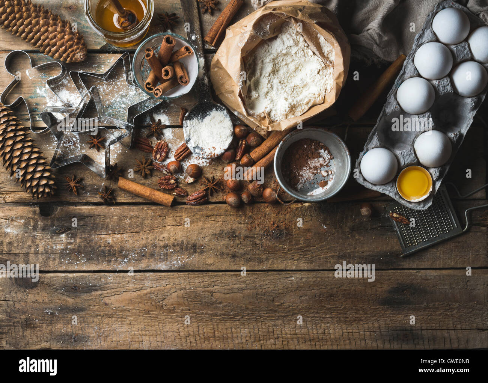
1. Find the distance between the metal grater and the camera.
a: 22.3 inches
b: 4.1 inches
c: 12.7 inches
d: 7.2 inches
a: 22.3 inches
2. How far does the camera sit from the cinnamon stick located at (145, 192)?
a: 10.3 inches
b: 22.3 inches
b: 22.3 inches
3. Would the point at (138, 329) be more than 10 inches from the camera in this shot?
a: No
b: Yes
b: Yes
